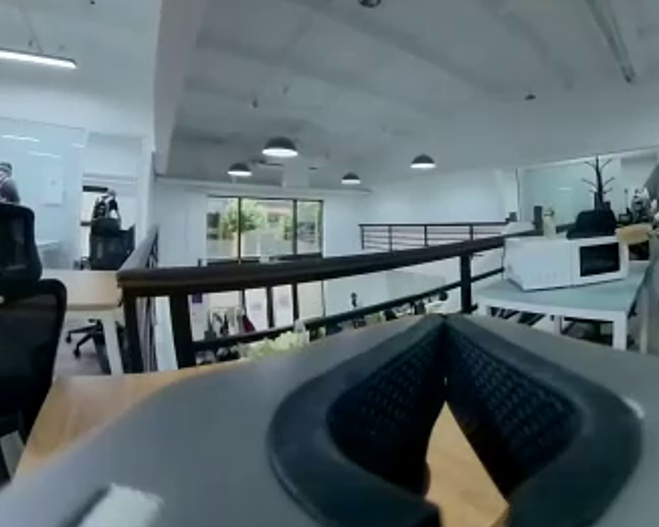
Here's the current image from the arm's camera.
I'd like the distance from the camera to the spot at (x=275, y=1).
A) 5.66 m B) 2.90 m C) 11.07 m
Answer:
B
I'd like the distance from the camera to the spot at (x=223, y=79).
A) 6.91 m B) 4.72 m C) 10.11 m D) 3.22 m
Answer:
B
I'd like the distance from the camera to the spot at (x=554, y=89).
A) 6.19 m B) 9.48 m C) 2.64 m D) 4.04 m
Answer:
D
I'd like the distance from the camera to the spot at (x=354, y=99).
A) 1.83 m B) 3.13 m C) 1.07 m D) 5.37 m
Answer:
D
